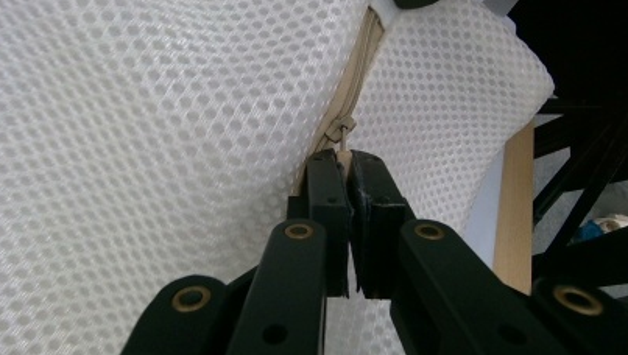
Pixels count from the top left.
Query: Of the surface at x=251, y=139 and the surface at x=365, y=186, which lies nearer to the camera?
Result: The surface at x=365, y=186
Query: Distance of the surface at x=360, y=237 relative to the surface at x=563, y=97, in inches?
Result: Approx. 53.7 in
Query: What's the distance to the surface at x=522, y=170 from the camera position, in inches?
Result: Approx. 8.7 in
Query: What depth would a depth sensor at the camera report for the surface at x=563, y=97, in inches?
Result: Approx. 44.5 in
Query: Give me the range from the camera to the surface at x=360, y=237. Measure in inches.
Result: Approx. 3.2 in
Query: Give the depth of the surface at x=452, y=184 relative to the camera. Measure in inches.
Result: Approx. 6.4 in
